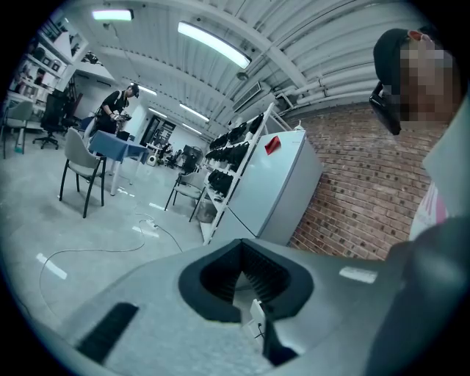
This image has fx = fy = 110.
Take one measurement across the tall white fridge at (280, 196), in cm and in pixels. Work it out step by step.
Physical size ~ 68.3 cm
Edge pixels: (242, 178), (305, 209)
Size in the image = sqrt((305 - 242)**2 + (209 - 178)**2) = 70 px
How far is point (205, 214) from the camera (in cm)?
158.1
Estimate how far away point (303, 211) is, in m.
0.978
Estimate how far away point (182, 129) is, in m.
4.139
